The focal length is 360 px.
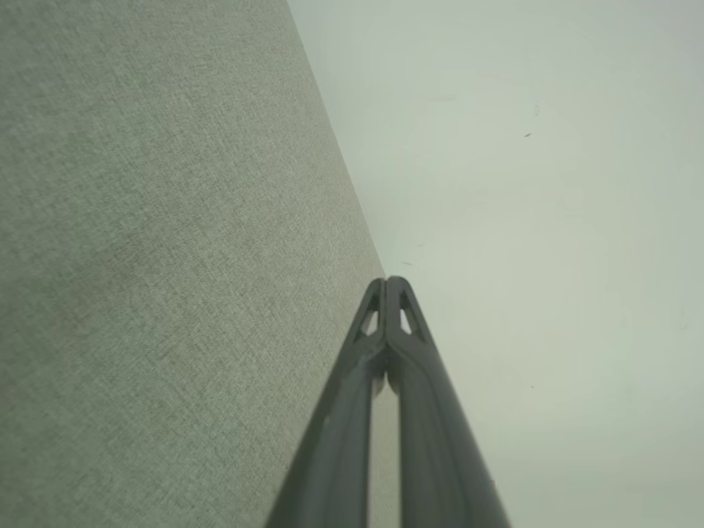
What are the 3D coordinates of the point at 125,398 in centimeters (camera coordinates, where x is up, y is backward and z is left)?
(-6.0, -16.2, 10.1)

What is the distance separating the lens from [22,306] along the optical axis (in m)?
0.132

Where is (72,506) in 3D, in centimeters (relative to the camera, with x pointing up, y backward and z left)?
(-9.0, -13.0, 10.3)

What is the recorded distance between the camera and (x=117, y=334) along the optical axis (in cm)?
16.8

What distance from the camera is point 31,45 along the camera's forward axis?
0.148m

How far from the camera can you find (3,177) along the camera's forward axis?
13.2 cm

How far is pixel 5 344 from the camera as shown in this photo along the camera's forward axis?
12.5cm

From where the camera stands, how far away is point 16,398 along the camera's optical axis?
0.125 metres

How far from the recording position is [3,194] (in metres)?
0.132

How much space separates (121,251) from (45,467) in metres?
0.088

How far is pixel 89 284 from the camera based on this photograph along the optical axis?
16.1cm

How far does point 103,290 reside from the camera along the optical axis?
0.541ft

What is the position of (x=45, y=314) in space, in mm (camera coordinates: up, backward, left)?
(-19, -138, 115)

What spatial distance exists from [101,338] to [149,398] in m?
0.034
